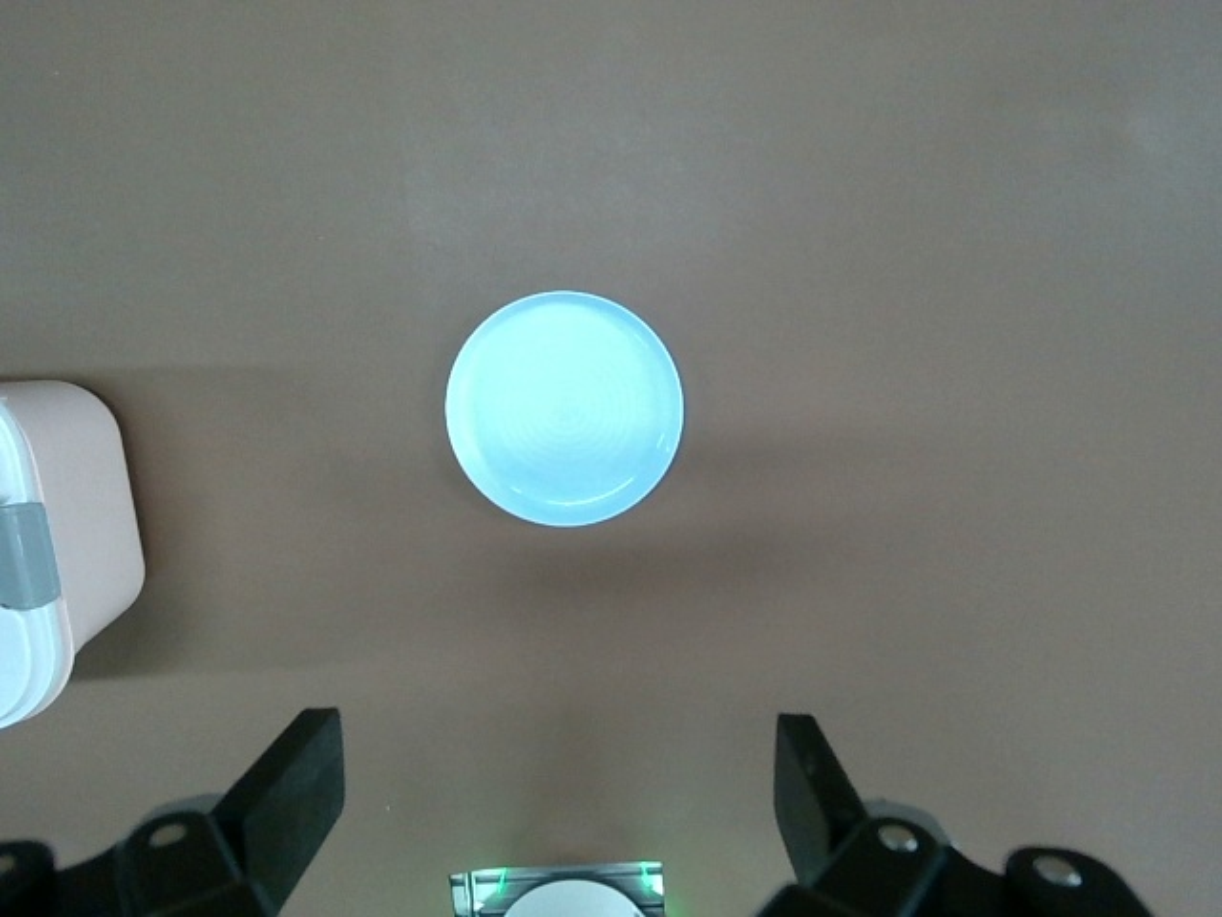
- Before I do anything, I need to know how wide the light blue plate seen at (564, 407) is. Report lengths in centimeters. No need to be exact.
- The width across the light blue plate seen at (564, 407) works out to 18 centimeters.
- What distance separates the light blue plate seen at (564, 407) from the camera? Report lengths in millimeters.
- From the viewpoint of this photo, the light blue plate seen at (564, 407) is 587 millimeters away.
